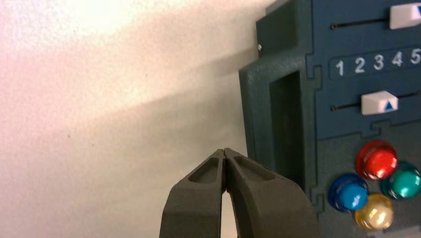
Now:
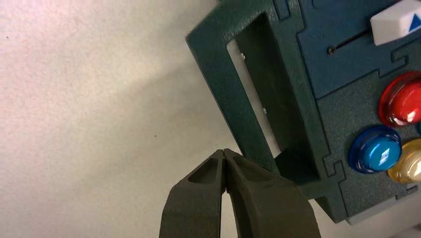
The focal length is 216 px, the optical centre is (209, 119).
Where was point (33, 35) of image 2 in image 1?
[165, 75]
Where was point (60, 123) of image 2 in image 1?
[158, 143]
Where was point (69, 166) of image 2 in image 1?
[151, 180]
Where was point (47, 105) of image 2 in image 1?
[155, 128]
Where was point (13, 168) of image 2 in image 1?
[108, 173]
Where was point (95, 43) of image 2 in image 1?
[206, 88]
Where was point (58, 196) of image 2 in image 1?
[133, 205]
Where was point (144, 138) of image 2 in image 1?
hidden
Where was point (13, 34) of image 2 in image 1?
[152, 73]
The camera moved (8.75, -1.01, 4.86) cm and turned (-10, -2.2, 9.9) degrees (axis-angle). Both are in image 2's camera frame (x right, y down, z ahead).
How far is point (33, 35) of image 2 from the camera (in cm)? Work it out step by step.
In image 1: (165, 75)
Lens distortion: small
With the camera's turn undone = (165, 75) rotated by (10, 2.2, -9.9) degrees = (161, 43)
Parallax in x = 161 − 33 = 128 px
Pixels from centre = 161 − 209 = -48 px
Depth = (focal length × move right − pixels from centre × move ahead) / parallax = (216 × 8.75 − (-48) × 4.86) / 128 = (1890 − (-233.28)) / 128 = 2123.28 / 128 = 16.6 cm
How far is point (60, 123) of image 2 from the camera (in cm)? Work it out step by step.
In image 1: (158, 143)
Lens distortion: small
With the camera's turn undone = (158, 143) rotated by (10, 2.2, -9.9) degrees = (169, 113)
Parallax in x = 169 − 60 = 109 px
Pixels from centre = 169 − 209 = -40 px
Depth = (focal length × move right − pixels from centre × move ahead) / parallax = (216 × 8.75 − (-40) × 4.86) / 109 = (1890 − (-194.4)) / 109 = 2084.4 / 109 = 19.1 cm
